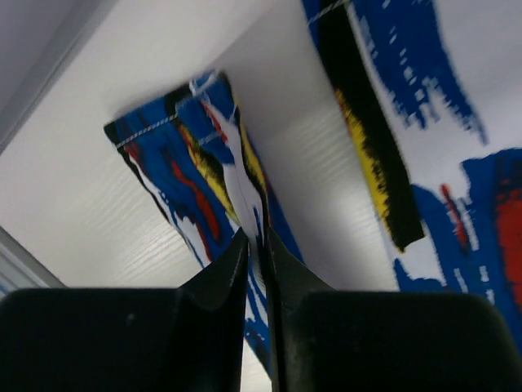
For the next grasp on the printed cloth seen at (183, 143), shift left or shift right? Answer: left
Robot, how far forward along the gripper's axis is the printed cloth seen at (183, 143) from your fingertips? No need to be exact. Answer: 7cm
